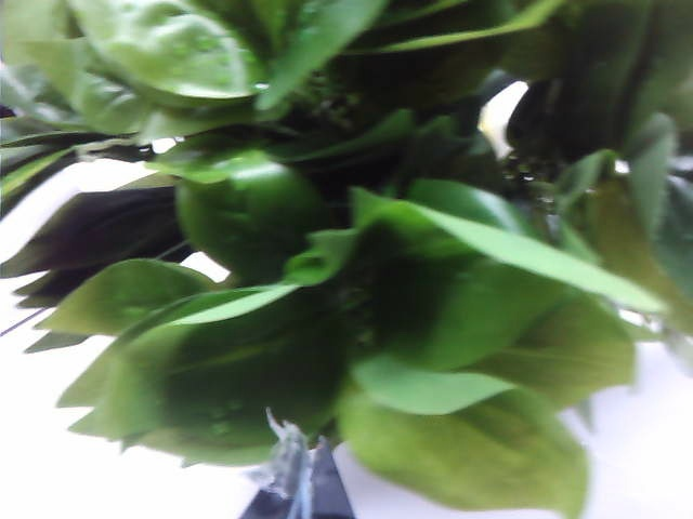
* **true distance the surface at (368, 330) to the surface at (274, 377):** 2.9 cm
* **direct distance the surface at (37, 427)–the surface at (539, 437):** 35.3 cm
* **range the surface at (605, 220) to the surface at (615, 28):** 5.1 cm
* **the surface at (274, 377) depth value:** 13.4 cm
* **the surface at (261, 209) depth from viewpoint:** 13.8 cm
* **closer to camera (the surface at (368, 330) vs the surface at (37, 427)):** the surface at (368, 330)
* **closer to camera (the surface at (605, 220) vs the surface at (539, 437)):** the surface at (539, 437)
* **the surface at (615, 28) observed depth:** 13.2 cm
